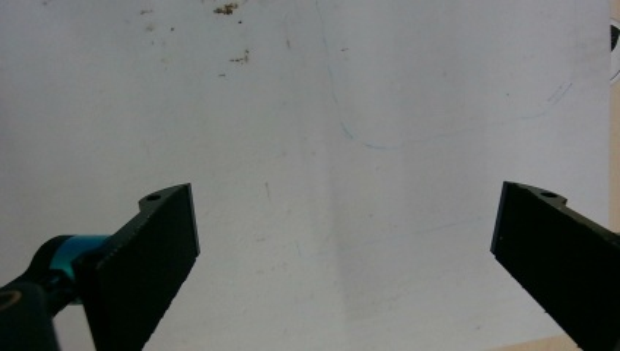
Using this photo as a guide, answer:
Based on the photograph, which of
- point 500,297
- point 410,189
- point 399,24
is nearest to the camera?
point 399,24

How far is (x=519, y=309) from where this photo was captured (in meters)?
0.268

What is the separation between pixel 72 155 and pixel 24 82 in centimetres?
5.8

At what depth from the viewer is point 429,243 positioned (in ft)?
0.832

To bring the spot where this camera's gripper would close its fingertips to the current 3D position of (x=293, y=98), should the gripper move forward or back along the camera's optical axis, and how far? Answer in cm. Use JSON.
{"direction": "forward", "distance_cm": 11.6}

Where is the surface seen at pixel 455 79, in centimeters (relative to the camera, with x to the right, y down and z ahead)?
(10.6, -7.0, 22.9)

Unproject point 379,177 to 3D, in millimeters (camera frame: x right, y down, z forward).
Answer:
(54, 1, 242)

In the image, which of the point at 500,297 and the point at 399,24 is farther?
the point at 500,297

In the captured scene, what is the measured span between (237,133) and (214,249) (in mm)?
93

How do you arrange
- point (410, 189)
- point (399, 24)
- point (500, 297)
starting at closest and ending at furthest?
1. point (399, 24)
2. point (410, 189)
3. point (500, 297)

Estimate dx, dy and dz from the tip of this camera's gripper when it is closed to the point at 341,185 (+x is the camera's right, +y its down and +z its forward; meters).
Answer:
(0.016, -0.002, 0.130)

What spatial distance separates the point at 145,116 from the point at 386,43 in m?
0.180

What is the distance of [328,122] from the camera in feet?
0.762

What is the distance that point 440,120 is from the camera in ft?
0.768

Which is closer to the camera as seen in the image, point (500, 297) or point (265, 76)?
point (265, 76)

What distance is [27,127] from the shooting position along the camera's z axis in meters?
0.228

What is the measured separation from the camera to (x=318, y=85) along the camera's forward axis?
227 millimetres

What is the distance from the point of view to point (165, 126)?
0.230 meters

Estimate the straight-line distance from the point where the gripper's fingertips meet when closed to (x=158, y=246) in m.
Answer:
0.058

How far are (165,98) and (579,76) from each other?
0.301 m

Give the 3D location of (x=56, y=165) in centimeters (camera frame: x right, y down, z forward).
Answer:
(-18.7, -0.8, 23.4)

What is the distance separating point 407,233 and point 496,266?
0.270 feet

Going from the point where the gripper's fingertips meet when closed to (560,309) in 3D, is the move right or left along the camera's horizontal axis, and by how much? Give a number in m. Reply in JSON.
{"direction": "right", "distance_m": 0.051}

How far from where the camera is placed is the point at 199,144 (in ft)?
0.764

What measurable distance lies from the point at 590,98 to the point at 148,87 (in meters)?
0.323

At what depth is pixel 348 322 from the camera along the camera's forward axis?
0.875 ft

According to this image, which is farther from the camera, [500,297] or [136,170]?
[500,297]
